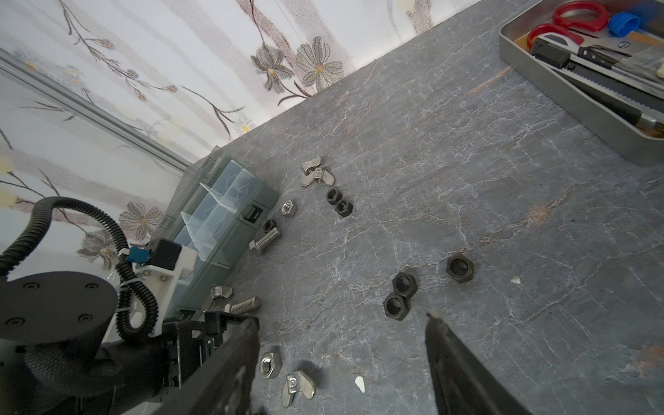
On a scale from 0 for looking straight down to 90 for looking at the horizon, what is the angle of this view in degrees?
45 degrees

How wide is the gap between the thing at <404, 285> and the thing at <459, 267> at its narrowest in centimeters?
3.0 cm

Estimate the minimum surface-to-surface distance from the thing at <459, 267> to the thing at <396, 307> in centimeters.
4.5 cm

